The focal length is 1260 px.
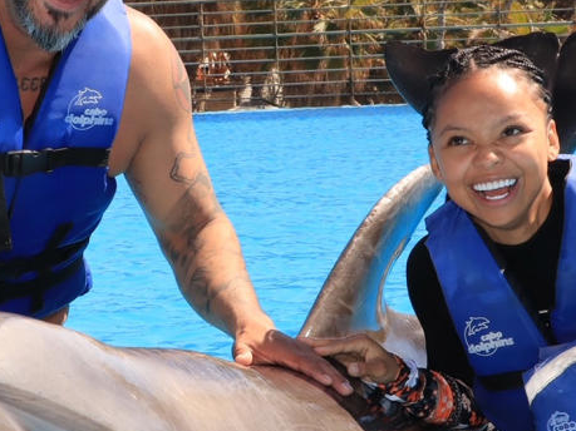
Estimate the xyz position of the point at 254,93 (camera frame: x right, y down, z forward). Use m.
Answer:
(-0.68, -2.45, 25.21)

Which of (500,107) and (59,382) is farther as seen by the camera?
(500,107)

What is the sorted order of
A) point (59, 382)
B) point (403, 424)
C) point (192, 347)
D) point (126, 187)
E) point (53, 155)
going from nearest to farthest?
point (59, 382) < point (403, 424) < point (53, 155) < point (192, 347) < point (126, 187)

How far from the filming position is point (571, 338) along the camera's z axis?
313 cm

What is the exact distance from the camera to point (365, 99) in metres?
23.7

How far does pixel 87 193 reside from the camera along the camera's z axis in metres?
3.30

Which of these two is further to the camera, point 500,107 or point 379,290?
point 379,290

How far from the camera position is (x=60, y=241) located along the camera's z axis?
3375 millimetres

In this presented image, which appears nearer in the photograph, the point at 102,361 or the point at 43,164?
the point at 102,361

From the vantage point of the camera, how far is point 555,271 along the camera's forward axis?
313 centimetres

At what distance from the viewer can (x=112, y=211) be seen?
44.4ft

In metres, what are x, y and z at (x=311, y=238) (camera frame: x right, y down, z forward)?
(0.21, 0.20, 11.04)

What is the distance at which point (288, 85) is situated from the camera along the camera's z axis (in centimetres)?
2287

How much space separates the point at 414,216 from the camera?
3652 mm

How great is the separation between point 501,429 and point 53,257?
1.26 metres

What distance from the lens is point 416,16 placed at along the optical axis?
22.6 metres

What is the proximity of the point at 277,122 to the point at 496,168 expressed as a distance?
17.5 m

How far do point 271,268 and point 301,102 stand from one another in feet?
46.7

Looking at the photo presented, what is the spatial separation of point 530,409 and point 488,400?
0.15 metres

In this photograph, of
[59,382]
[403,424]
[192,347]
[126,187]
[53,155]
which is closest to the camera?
[59,382]

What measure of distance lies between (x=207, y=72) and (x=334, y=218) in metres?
13.5

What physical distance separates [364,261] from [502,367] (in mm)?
501

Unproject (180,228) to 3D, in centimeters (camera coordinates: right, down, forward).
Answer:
(-29, 4, 344)
